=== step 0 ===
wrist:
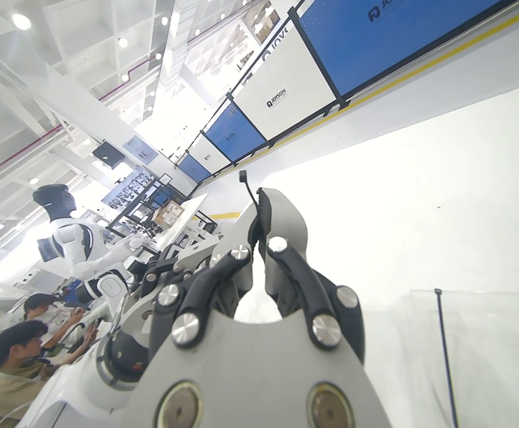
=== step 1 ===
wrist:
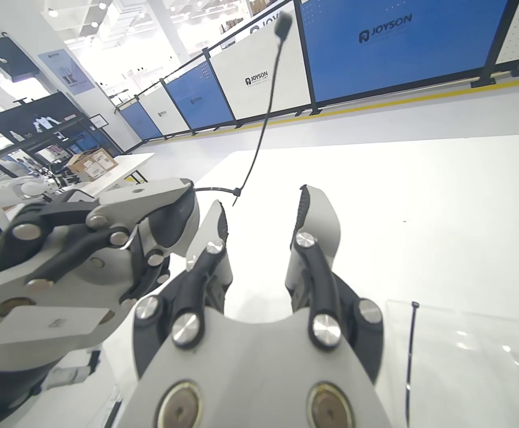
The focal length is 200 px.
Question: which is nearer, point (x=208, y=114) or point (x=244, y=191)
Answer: point (x=244, y=191)

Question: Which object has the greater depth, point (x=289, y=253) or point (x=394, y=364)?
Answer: point (x=289, y=253)

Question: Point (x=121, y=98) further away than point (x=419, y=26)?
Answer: yes

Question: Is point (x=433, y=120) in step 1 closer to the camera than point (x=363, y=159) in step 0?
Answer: no

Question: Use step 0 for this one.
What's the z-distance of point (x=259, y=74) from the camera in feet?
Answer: 7.5

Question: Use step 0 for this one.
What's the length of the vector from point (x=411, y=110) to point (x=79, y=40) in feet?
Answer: 23.2

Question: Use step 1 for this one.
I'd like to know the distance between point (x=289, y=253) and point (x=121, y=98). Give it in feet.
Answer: 18.2

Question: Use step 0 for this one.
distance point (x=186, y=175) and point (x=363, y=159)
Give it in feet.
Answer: 16.7

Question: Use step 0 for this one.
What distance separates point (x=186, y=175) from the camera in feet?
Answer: 16.1

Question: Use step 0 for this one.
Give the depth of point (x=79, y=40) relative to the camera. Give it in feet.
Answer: 14.1

